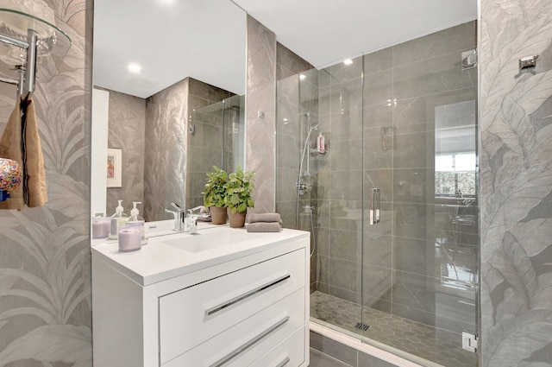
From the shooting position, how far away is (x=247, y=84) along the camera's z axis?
1.88 meters

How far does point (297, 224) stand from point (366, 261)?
0.70m

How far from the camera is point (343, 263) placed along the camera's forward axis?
2494 millimetres

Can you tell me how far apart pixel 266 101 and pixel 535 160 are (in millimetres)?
1623

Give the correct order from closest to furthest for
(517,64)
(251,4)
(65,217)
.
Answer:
(65,217) → (517,64) → (251,4)

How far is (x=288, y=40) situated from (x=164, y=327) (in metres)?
2.21

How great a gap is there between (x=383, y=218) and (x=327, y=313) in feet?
3.10

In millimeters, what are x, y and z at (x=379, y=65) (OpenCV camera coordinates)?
(909, -1042, 2289)

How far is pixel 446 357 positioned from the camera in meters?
1.70

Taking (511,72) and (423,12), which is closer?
(511,72)

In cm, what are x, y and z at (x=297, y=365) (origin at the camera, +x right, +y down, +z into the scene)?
(12, 101, 144)

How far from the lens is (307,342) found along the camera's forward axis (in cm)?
154

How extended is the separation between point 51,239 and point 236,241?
2.61ft

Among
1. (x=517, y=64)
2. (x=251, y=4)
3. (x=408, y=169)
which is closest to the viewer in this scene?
(x=517, y=64)

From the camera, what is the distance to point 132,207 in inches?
52.9

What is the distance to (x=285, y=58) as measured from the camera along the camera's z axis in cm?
230

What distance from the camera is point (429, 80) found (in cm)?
205

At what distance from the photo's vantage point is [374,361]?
5.41 feet

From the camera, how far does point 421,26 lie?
78.7 inches

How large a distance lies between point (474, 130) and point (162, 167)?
2095mm

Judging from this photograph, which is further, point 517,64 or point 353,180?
point 353,180

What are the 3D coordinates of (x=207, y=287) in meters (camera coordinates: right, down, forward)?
(-0.26, 0.39, 0.97)

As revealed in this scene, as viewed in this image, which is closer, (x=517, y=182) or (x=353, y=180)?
(x=517, y=182)
